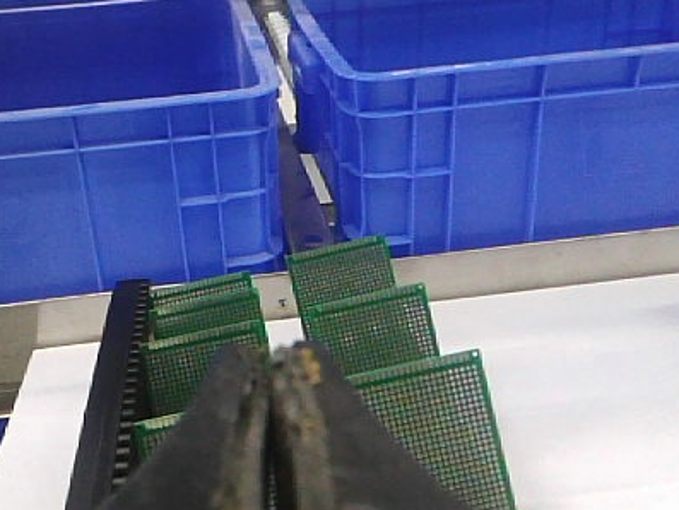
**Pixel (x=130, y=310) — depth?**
17.6 inches

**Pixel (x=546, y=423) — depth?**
19.4 inches

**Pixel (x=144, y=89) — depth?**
33.7 inches

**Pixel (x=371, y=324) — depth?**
16.9 inches

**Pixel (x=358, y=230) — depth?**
25.6 inches

